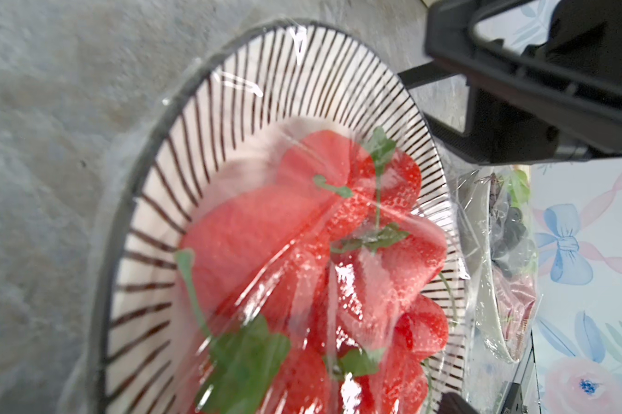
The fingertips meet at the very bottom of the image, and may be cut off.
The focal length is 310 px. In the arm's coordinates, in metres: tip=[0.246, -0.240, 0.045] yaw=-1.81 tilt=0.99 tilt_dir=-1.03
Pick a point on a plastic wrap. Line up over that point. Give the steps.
Plastic wrap: at (305, 282)
Spot straight below the gripper: (311, 404)
Gap right in the picture ≈ -0.005 m
Gap up in the picture ≈ 0.035 m
Picture right, in the arm's axes = (cos(yaw), sin(yaw)) = (cos(-1.81), sin(-1.81)) = (-0.237, -0.972)
Picture up, in the arm's axes = (-sin(yaw), cos(yaw)) = (0.972, -0.237)
Move = gap right × picture right + gap up × picture up = -0.005 × (-0.237, -0.972) + 0.035 × (0.972, -0.237) = (0.035, -0.003) m
New position = tip + move = (0.246, -0.240) + (0.035, -0.003) = (0.281, -0.243) m
Length of the move = √(0.035² + (-0.003)²) = 0.035 m
Lined up to begin with (within 0.02 m)? 0.035 ≥ 0.02, so no
